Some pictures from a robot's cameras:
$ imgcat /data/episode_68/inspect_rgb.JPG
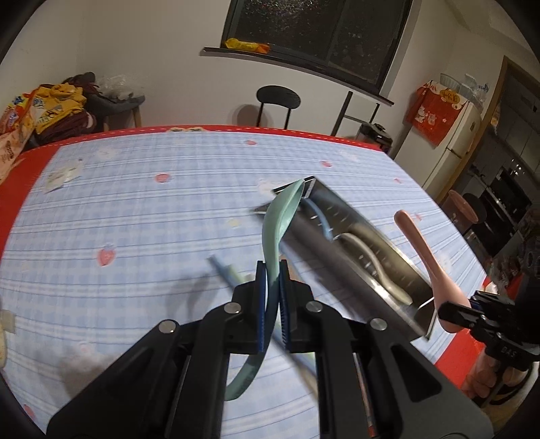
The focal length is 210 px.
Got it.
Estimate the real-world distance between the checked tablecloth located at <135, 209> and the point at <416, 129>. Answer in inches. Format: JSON {"value_in": 84.7}
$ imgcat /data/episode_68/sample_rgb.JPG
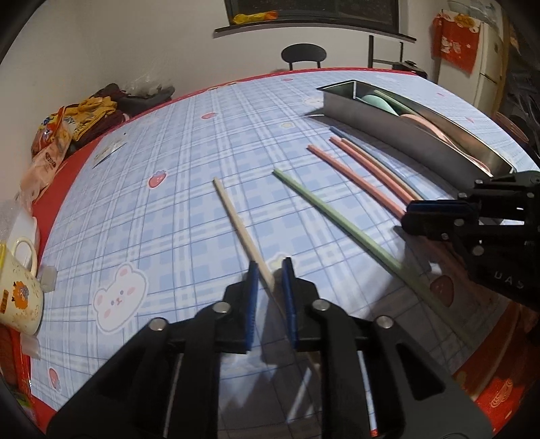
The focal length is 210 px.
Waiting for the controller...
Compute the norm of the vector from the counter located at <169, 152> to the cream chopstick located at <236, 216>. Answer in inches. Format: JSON {"value_in": 6.5}
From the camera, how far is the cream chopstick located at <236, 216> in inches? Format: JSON {"value_in": 6.5}
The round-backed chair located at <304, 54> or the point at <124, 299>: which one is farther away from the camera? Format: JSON {"value": "round-backed chair located at <304, 54>"}
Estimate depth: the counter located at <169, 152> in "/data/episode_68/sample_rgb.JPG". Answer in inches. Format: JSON {"value_in": 9.8}
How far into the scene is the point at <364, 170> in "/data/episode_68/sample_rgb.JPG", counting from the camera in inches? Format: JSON {"value_in": 7.2}
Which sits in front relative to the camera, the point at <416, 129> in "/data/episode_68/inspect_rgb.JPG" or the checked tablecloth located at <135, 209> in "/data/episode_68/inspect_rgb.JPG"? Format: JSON {"value": "checked tablecloth located at <135, 209> in \"/data/episode_68/inspect_rgb.JPG\""}
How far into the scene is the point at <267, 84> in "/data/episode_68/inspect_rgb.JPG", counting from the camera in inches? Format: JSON {"value_in": 42.6}
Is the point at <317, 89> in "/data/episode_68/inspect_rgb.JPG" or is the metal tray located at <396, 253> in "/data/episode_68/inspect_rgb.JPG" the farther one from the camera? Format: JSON {"value": "point at <317, 89> in \"/data/episode_68/inspect_rgb.JPG\""}
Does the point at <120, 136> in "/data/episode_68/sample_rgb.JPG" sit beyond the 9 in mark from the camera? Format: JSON {"value": true}
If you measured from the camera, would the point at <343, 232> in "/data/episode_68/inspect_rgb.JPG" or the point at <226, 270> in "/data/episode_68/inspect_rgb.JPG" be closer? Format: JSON {"value": "point at <226, 270> in \"/data/episode_68/inspect_rgb.JPG\""}
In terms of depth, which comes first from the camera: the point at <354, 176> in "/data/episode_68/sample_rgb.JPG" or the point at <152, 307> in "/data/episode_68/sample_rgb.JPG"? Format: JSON {"value": "point at <152, 307> in \"/data/episode_68/sample_rgb.JPG\""}
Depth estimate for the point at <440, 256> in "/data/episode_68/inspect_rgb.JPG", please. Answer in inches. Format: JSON {"value_in": 13.4}
